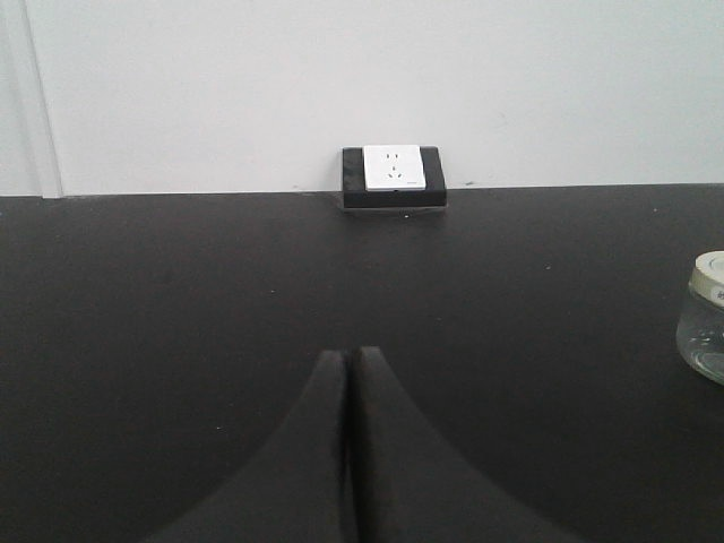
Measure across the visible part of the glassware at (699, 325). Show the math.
Real span ≈ 8.6 cm
Opposite edges: (699, 255), (699, 373)
Apparent span = 373 − 255 = 118 px
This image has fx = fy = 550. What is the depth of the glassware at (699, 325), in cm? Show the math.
Depth = focal length × real span ÷ apparent span = 550 × 8.6 ÷ 118 = 40.1 cm
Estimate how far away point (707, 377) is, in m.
0.403
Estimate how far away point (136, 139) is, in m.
0.822
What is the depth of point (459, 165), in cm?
86.2
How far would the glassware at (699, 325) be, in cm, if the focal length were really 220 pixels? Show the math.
Depth = focal length × real span ÷ apparent span = 220 × 8.6 ÷ 118 = 16.0 cm
